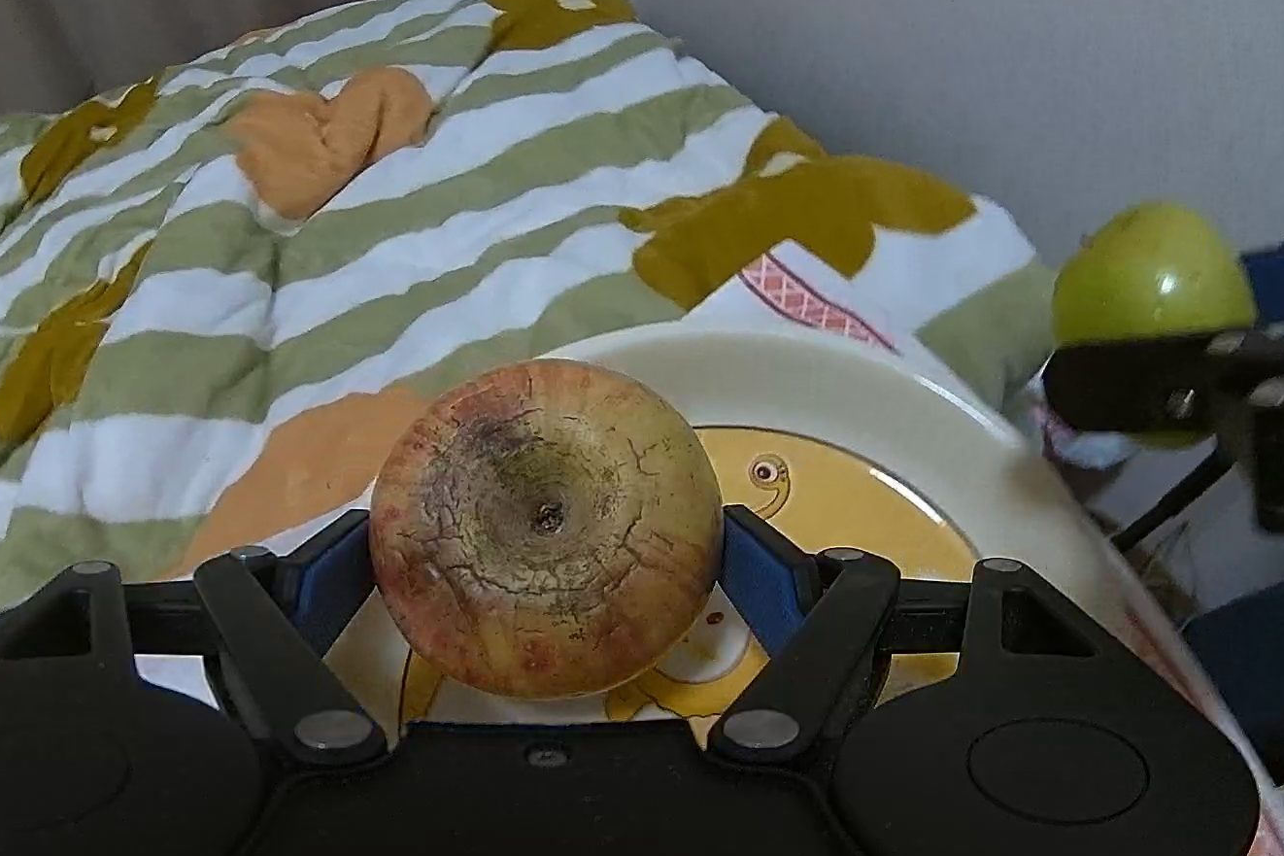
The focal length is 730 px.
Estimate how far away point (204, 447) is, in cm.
44.9
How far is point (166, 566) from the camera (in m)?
0.40
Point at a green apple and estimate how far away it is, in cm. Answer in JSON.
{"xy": [1157, 273], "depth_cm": 10.5}
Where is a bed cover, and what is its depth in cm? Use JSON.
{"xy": [152, 325], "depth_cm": 48.4}
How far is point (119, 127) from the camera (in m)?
0.83
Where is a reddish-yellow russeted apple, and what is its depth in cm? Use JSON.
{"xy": [547, 514], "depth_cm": 12.6}
